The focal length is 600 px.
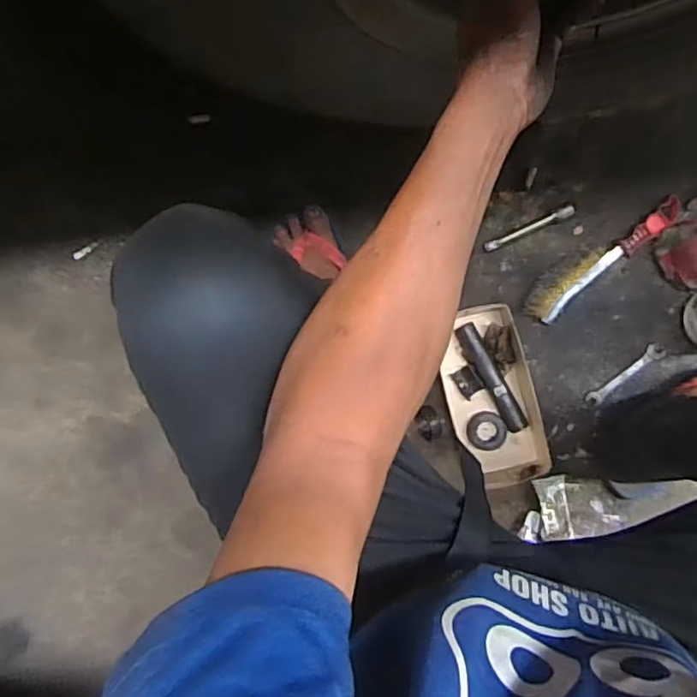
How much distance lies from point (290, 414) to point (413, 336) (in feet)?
0.275

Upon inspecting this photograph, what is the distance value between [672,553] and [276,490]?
34.1cm

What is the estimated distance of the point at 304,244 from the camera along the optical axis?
0.790m

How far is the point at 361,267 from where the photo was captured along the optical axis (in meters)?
0.357

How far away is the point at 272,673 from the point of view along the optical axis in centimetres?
22.5

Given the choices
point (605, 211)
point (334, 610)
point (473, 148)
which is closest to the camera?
point (334, 610)

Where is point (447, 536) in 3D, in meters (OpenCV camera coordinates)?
(0.073, 0.139, 0.442)

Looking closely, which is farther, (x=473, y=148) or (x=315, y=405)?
(x=473, y=148)

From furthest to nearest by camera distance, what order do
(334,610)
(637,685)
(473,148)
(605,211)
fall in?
(605,211) > (473,148) > (637,685) > (334,610)

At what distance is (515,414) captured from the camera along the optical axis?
30.68 inches

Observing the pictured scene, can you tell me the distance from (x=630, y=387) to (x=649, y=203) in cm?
24.2

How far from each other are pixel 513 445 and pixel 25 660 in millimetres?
729

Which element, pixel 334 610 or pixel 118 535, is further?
pixel 118 535

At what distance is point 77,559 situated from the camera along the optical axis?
0.840 metres

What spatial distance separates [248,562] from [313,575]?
29 millimetres

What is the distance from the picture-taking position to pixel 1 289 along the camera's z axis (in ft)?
2.749

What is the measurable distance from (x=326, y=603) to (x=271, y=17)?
0.421 m

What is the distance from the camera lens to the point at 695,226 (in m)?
0.772

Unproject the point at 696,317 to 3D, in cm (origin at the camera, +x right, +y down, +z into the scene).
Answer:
(43.7, -3.9, 74.9)

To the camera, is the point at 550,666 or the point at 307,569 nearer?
the point at 307,569

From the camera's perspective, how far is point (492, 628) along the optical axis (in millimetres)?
337

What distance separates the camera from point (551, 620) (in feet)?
1.214

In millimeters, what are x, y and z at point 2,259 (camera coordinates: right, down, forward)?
(-491, -126, 846)
